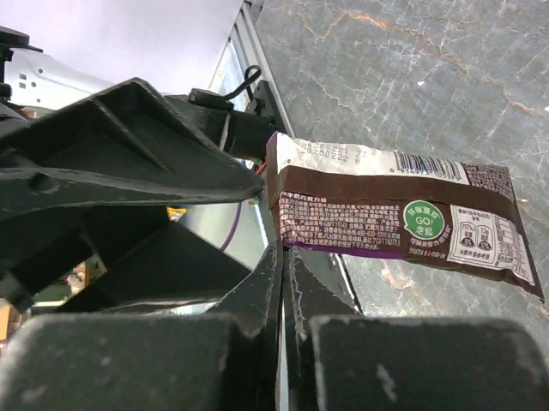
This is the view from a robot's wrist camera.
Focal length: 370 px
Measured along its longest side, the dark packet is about 115 mm.
